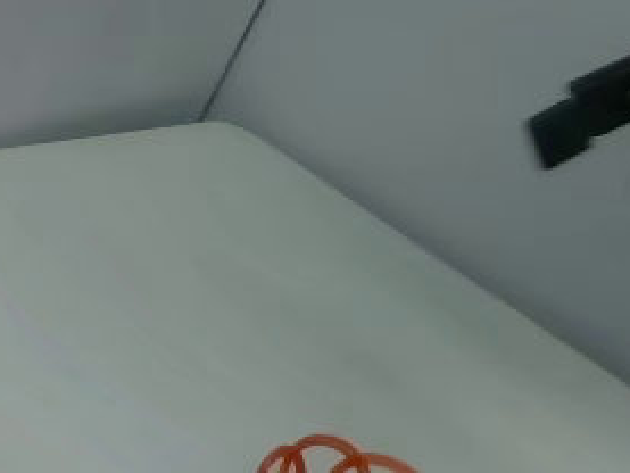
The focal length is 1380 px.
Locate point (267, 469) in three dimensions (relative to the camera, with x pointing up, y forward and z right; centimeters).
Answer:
(-8.3, 48.8, -1.7)

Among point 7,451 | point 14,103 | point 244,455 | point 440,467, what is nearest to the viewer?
point 7,451

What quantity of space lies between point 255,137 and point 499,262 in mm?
186

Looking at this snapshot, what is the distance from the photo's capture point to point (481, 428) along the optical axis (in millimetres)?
700

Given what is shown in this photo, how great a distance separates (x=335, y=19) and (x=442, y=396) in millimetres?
306

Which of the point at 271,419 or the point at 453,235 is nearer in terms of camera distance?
the point at 271,419

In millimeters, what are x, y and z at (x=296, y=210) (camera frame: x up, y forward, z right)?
(16, 857, -11)

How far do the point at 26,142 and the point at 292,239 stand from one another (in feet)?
0.539

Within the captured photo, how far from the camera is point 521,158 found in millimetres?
880

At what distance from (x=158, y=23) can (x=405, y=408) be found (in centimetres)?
28.0

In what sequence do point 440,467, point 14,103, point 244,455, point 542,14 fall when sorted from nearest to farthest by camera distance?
1. point 244,455
2. point 440,467
3. point 14,103
4. point 542,14

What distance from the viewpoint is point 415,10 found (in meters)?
0.891

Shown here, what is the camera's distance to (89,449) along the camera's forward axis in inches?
19.83

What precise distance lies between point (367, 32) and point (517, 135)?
0.386 feet

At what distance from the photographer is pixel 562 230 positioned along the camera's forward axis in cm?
87.7

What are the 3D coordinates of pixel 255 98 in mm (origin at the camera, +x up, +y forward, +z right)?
(94, 945, -40)

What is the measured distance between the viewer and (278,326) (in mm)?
687

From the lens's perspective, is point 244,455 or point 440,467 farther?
point 440,467

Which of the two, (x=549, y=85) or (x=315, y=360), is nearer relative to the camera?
(x=315, y=360)

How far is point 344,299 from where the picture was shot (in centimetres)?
76.5

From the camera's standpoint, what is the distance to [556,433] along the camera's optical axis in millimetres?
745

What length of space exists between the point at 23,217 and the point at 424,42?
13.28 inches

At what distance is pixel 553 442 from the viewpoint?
73.0 cm
